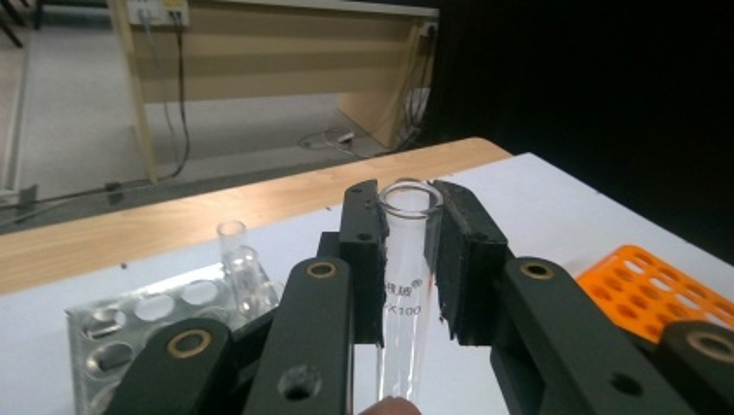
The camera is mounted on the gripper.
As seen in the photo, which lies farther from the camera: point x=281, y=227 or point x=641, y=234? point x=641, y=234
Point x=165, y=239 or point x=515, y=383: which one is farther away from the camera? point x=165, y=239
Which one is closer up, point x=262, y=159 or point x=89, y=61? point x=262, y=159
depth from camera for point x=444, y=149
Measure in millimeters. 643 mm
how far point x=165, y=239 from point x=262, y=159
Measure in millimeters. 1459 mm
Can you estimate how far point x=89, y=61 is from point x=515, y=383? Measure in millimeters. 3198 mm
